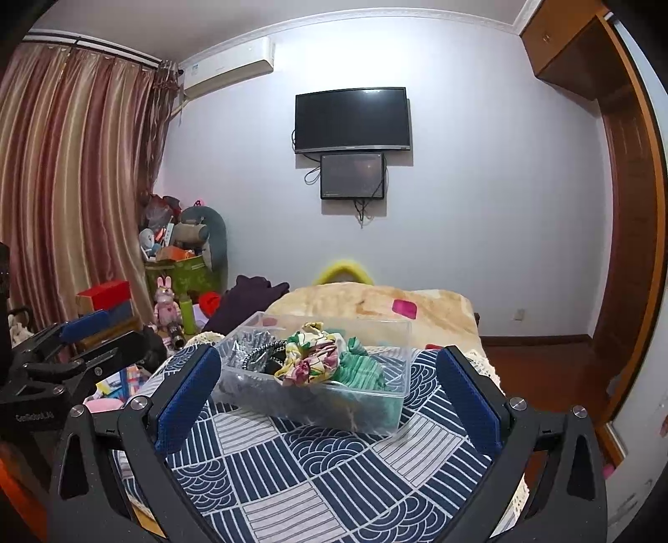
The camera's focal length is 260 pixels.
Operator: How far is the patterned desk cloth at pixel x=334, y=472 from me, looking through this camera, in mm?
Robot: 202 mm.
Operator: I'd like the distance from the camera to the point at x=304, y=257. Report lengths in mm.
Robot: It's 1755 mm away.
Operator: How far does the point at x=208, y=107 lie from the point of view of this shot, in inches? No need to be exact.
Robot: About 64 in.
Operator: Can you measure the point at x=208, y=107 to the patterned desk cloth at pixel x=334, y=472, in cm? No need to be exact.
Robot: They're about 237 cm apart.
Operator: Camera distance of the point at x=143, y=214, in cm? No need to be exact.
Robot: The point at x=143, y=214 sits about 172 cm away.
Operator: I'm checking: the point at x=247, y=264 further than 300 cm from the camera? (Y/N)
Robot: N
